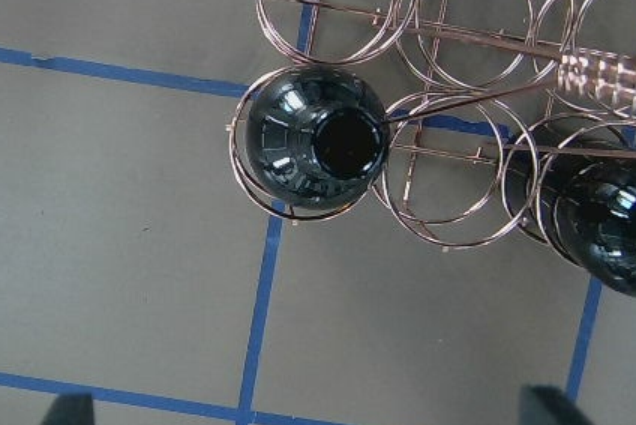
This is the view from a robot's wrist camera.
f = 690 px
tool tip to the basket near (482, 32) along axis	13.3 inches
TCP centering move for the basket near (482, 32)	right: 5.9 inches, up: 4.3 inches
